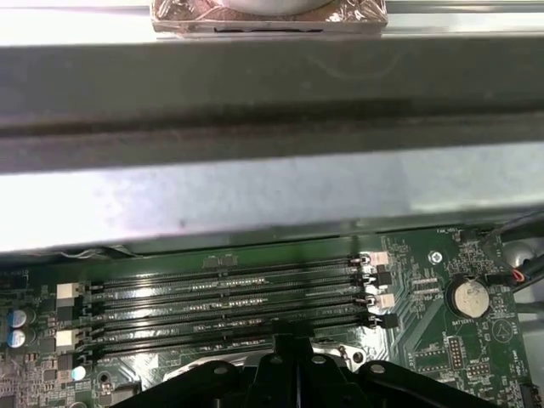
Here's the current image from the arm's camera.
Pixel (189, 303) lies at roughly 6.8 inches from the camera.
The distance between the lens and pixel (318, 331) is 6.9 inches.
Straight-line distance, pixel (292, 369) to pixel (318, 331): 2.8 inches.
